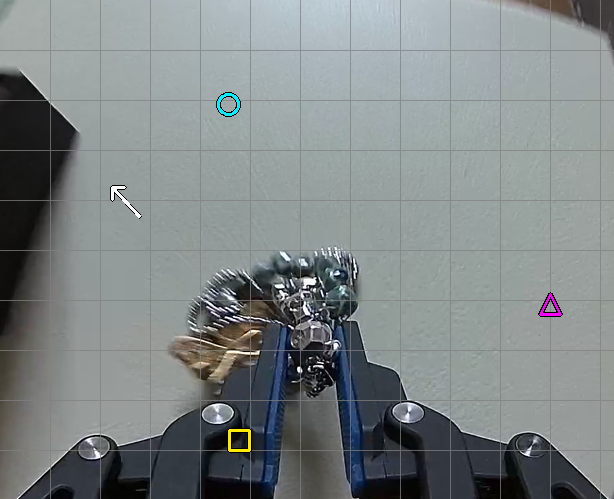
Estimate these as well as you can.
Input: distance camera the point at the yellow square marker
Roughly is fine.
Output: 8 cm
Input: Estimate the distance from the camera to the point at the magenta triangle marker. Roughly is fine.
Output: 15 cm
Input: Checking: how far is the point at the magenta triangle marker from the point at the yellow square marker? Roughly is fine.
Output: 14 cm
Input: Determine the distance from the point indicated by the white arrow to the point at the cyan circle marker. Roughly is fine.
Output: 7 cm
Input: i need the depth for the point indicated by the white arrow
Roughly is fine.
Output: 18 cm
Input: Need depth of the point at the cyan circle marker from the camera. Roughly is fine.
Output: 18 cm
